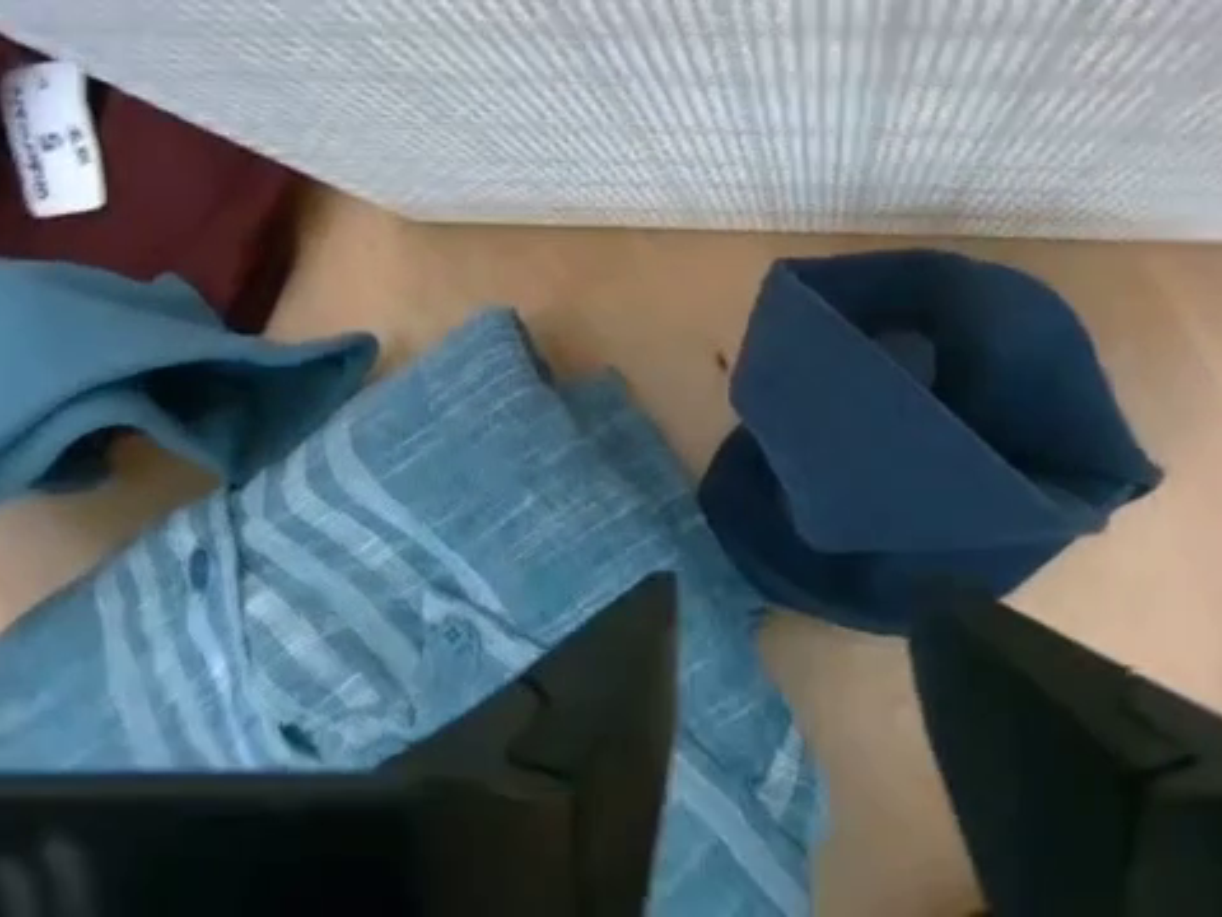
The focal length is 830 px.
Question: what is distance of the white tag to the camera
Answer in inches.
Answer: 11.0 inches

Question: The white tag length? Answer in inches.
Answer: 2.0 inches

